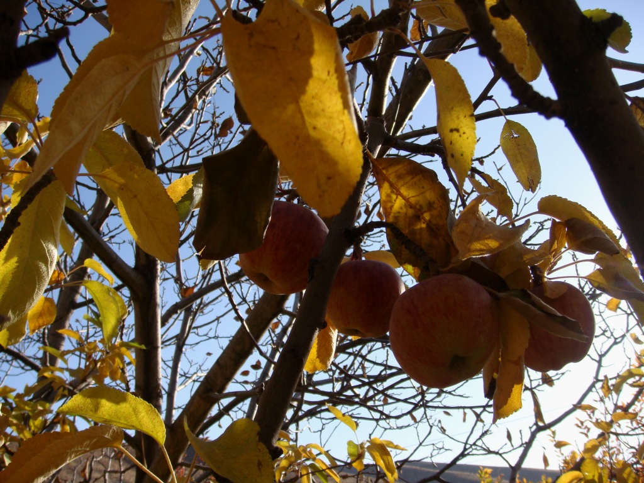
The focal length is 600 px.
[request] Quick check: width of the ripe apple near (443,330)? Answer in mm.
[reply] 73
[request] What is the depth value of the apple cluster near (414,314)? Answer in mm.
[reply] 390
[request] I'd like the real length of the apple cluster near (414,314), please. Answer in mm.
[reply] 245
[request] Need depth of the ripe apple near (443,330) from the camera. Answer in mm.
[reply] 380
